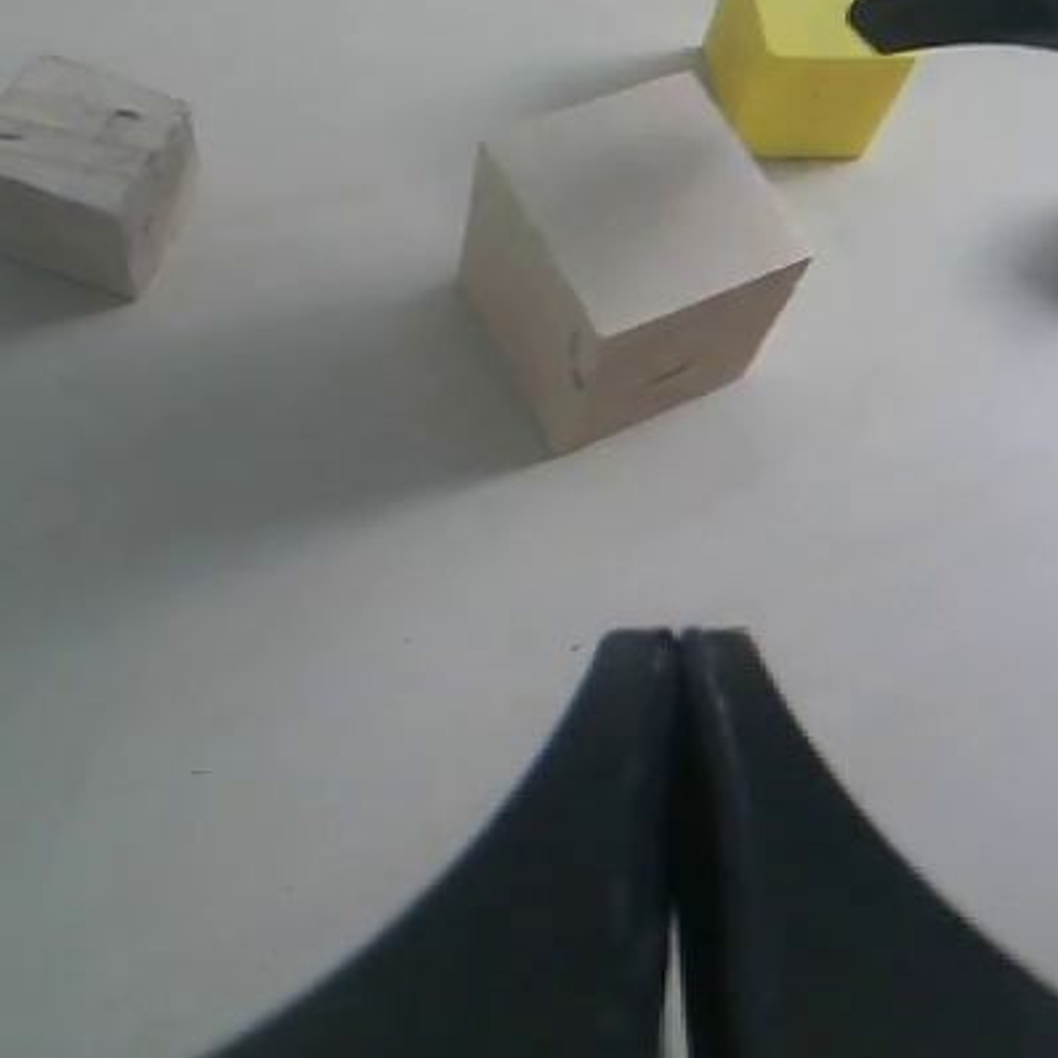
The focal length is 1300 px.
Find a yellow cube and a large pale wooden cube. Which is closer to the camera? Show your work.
Yellow cube: at (801, 86), depth: about 49.0 cm
Large pale wooden cube: at (636, 259), depth: about 39.3 cm
Depths: 39.3 < 49.0
Closer to the camera: large pale wooden cube
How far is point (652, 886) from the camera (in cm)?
7.8
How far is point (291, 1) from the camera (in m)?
0.514
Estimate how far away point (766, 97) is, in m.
0.493
